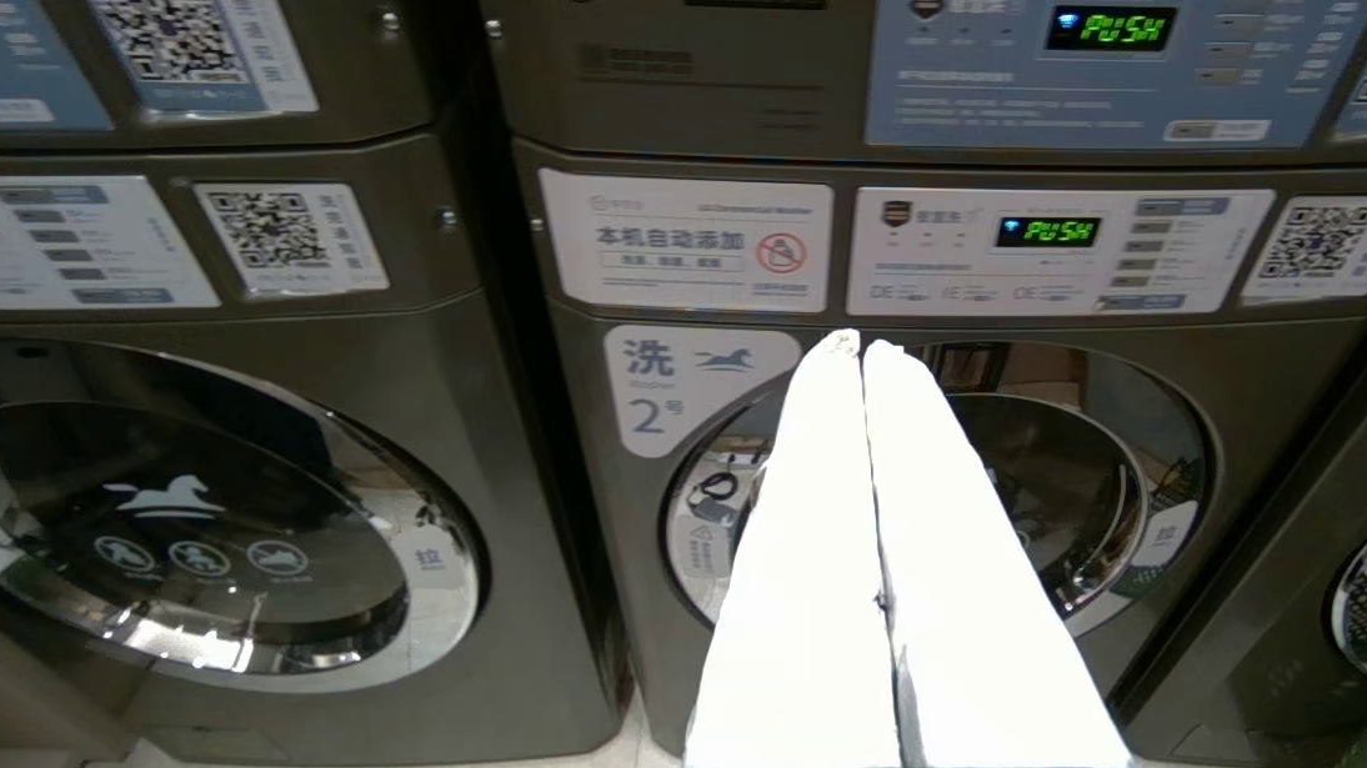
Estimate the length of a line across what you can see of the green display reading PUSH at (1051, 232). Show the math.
Actual size ≈ 6.9 cm
Opposite edges: (999, 232), (1097, 233)
Size in pixels = √((1097 − 999)² + (233 − 232)²) = 98 px
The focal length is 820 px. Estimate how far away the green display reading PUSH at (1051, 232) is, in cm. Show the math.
Distance = focal length × actual size / size in pixels = 820 × 6.9 / 98 = 57.7 cm
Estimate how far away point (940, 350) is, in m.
0.636
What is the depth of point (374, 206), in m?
0.553
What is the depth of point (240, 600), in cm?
88.2
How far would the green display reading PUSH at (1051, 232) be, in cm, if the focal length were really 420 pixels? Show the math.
Distance = focal length × actual size / size in pixels = 420 × 6.9 / 98 = 29.6 cm
